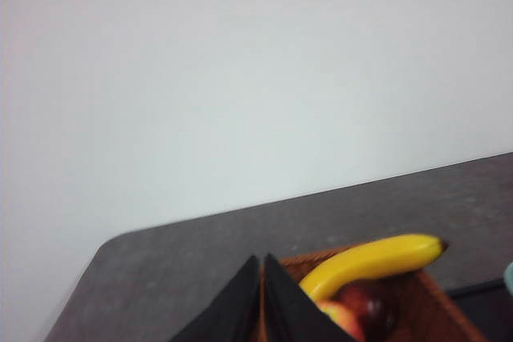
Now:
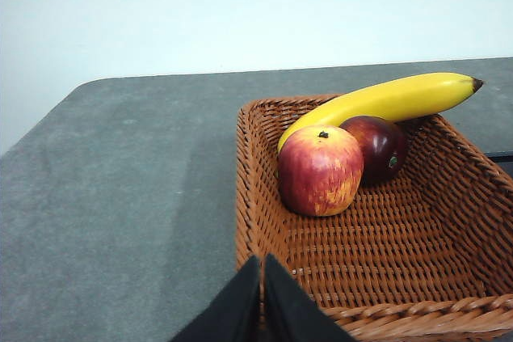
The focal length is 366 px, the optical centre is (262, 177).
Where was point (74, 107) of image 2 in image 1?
[100, 272]
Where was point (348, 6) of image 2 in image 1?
[328, 144]
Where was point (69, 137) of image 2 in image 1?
[100, 311]
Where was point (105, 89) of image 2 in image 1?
[125, 246]
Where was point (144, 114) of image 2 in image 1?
[163, 273]
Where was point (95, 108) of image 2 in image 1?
[119, 272]
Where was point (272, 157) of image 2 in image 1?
hidden
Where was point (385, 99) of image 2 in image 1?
[372, 262]
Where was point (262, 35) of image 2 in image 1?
[258, 177]
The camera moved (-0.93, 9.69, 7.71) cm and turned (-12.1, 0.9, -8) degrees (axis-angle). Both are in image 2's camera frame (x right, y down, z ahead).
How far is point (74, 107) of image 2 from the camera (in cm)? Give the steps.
Match in image 1: (100, 272)
Lens distortion: small
Without the rotation = (100, 272) rotated by (12.1, -0.9, 8) degrees = (91, 170)
Disparity in y = 170 - 107 = 63 px
Pixels from centre = 170 - 177 = -7 px
Depth = (focal length * move down - pixels from centre * move ahead) / disparity = (366 * 9.69 - (-7) * 7.71) / 63 = (3546.54 - (-53.97)) / 63 = 3600.51 / 63 = 57.2 cm
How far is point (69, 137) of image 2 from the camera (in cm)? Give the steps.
Match in image 1: (100, 311)
Lens distortion: small
Without the rotation = (100, 311) rotated by (12.1, -0.9, 8) degrees = (90, 207)
Disparity in y = 207 - 137 = 70 px
Pixels from centre = 207 - 177 = 30 px
Depth = (focal length * move down - pixels from centre * move ahead) / disparity = (366 * 9.69 - 30 * 7.71) / 70 = (3546.54 - 231.3) / 70 = 3315.24 / 70 = 47.4 cm
